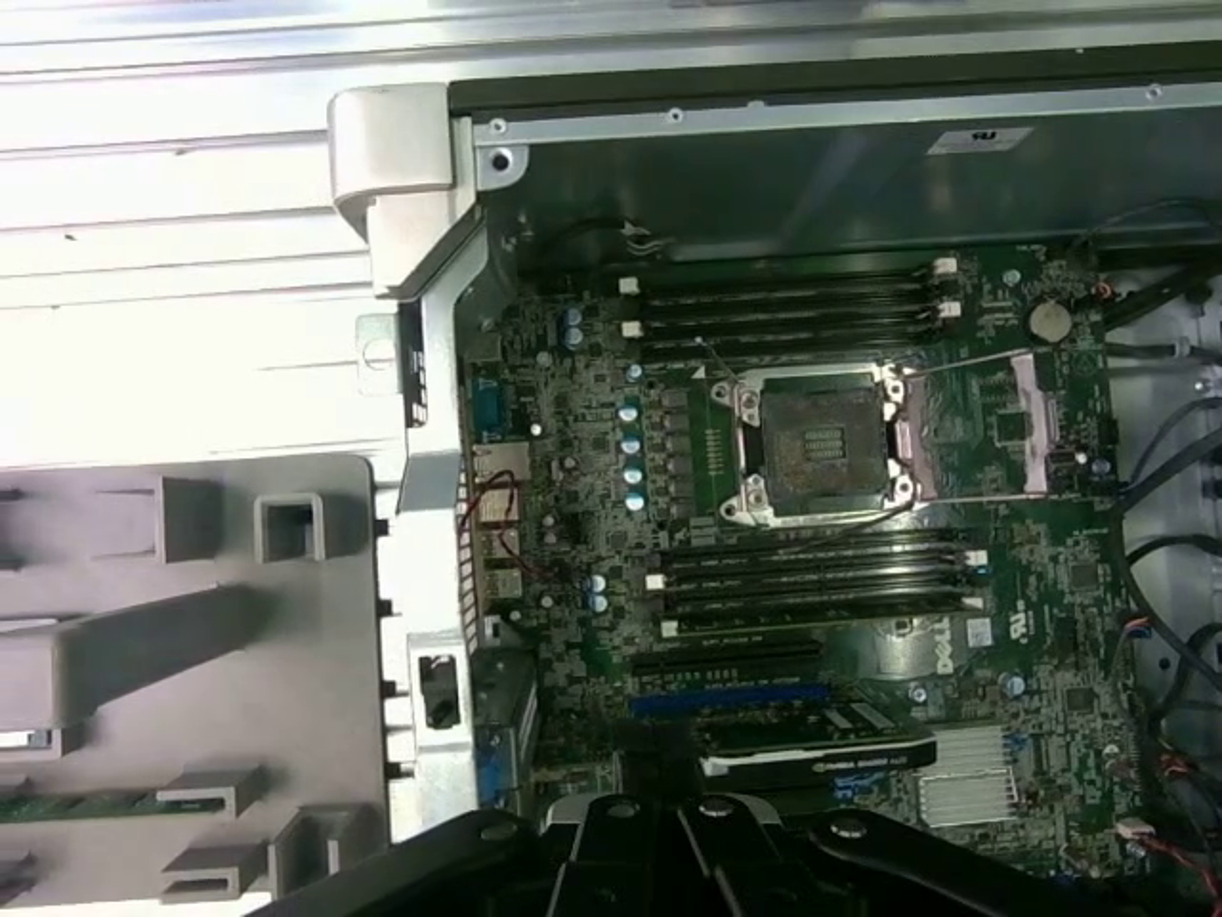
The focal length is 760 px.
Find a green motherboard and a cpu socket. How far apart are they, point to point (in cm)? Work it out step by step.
Green motherboard: pixel (795, 497), depth ≈ 35.7 cm
Cpu socket: pixel (821, 430), depth ≈ 35.9 cm
Difference in the image plane ≈ 3.4 cm
Depth difference = 35.9 − 35.7 = 0.2 cm
Distance = √(difference in the image plane² + depth difference²) = √(3.4² + 0.2²) = 3.4 cm
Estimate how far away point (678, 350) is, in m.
0.360
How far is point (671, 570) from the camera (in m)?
0.352
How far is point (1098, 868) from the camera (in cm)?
35.3
